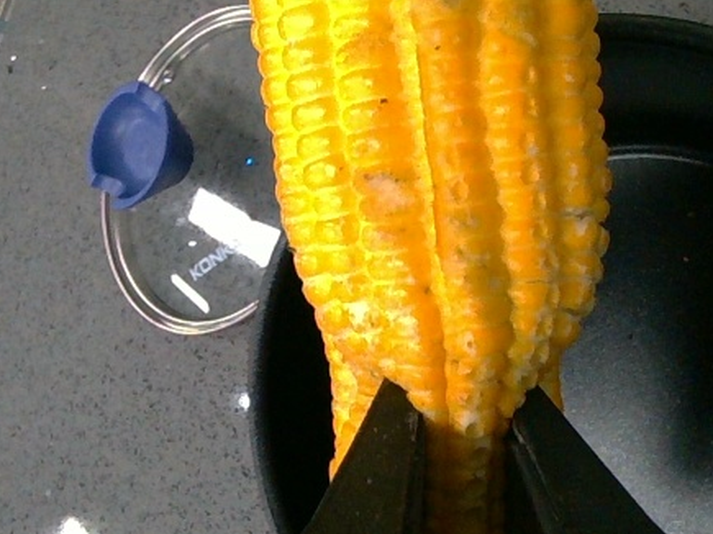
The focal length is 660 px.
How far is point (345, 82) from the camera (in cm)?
8.6
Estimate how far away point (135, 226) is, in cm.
37.7
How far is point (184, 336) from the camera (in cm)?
33.7
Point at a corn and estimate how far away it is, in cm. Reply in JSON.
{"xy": [423, 9], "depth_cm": 8.1}
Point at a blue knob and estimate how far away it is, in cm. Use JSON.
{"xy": [140, 156], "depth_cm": 30.2}
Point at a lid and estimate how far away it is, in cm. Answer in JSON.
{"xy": [190, 249], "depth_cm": 34.5}
